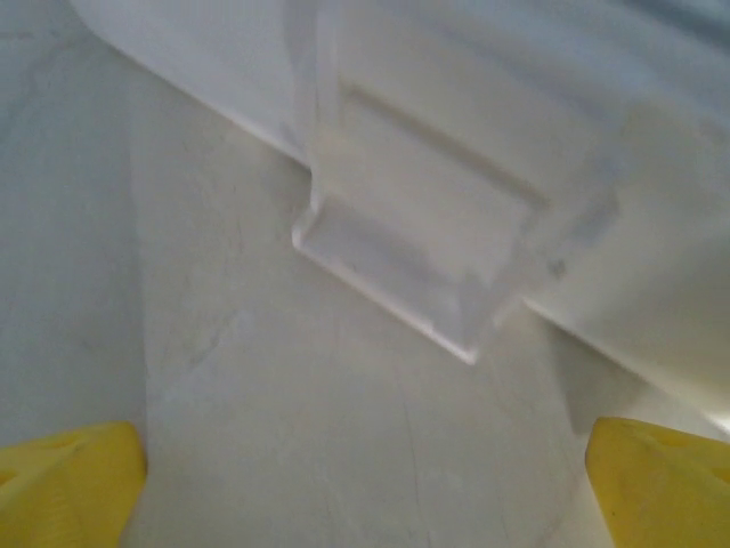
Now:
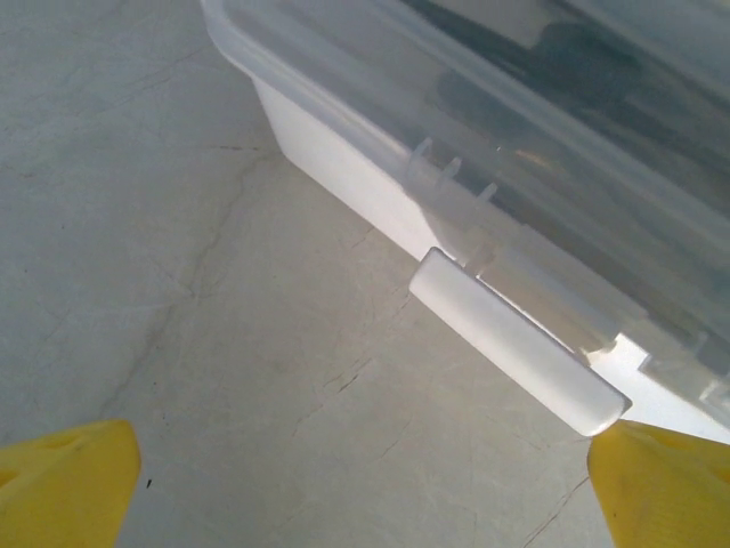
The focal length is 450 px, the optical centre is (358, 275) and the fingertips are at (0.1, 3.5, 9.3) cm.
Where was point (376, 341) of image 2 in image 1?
[247, 283]
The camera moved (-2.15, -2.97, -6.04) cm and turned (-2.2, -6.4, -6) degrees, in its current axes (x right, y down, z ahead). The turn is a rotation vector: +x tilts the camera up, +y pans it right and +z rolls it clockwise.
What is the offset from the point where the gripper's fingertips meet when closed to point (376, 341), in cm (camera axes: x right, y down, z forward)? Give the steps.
In image 1: (247, 283)
Lens distortion: small
With the camera's turn undone = (247, 283) rotated by (2.2, 6.4, 6) degrees = (300, 257)
Shift in y = 257 - 341 = -84 px
Pixels from centre = 257 - 275 = -18 px
Depth = (focal length * move down - pixels from centre * move ahead) / shift = (450 * (-2.97) - (-18) * (-6.04)) / (-84) = (-1336.5 - 108.72) / (-84) = -1445.22 / (-84) = 17.2 cm
Right of the camera = (x - centre x) * depth / focal length = (376 - 358) * 17.2 / 450 = 0.7 cm
Down from the camera = (y - centre y) * depth / focal length = (341 - 275) * 17.2 / 450 = 2.5 cm
Offset = (right, down, depth) - fingertips = (0.7, 2.5, 17.2) - (0.1, 3.5, 9.3) = (0.6, -1.0, 7.9) cm
If I closed now, would that point be between the fingertips? no
